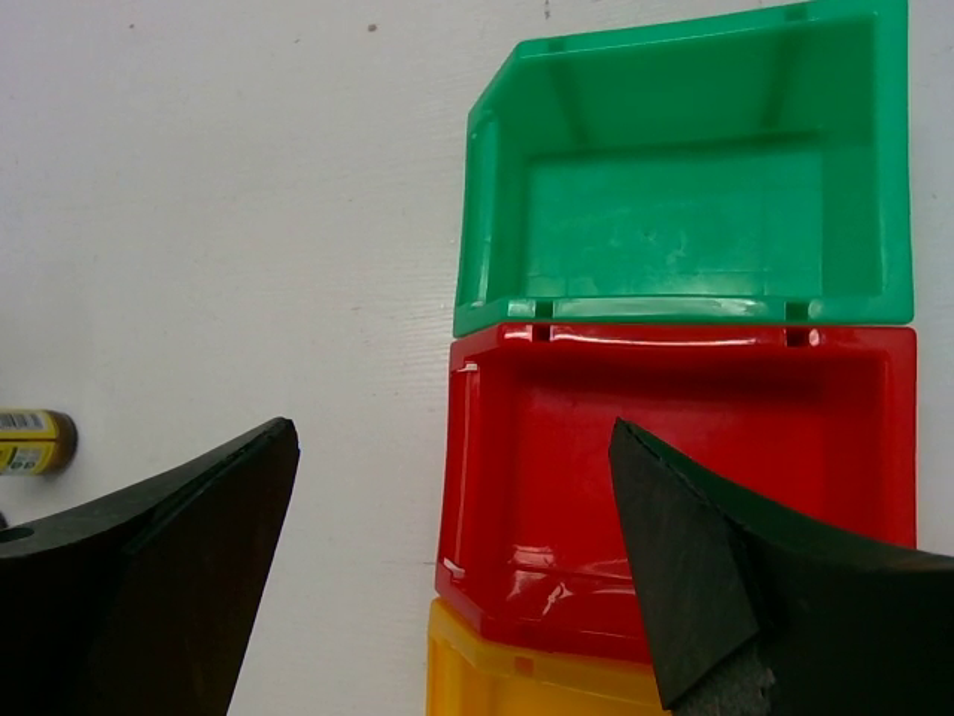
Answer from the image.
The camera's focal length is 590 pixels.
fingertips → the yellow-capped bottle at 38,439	360 mm
